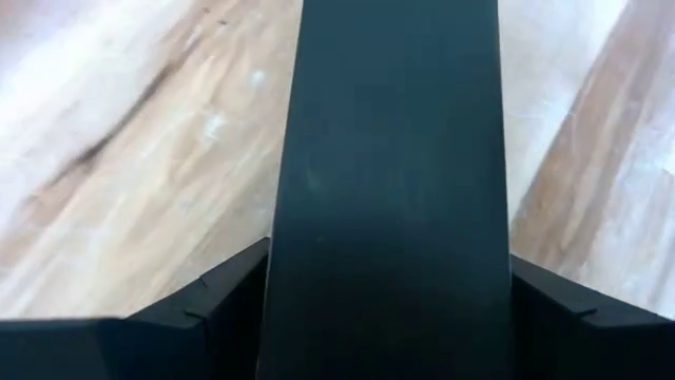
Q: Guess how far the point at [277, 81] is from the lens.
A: 13.3 cm.
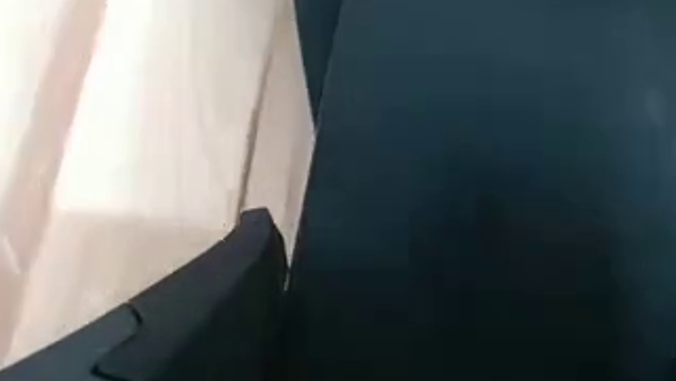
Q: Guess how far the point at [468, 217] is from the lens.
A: 9.0 cm.
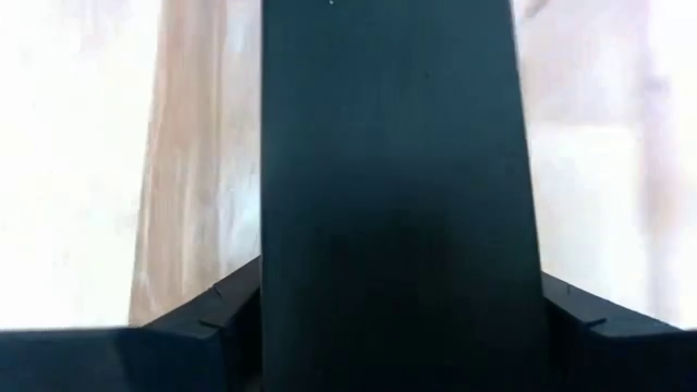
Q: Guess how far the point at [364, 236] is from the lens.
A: 6.2 cm.
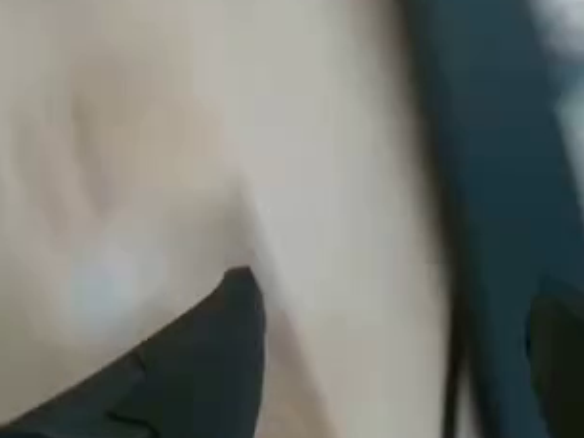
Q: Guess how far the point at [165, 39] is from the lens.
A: 13.7 cm.
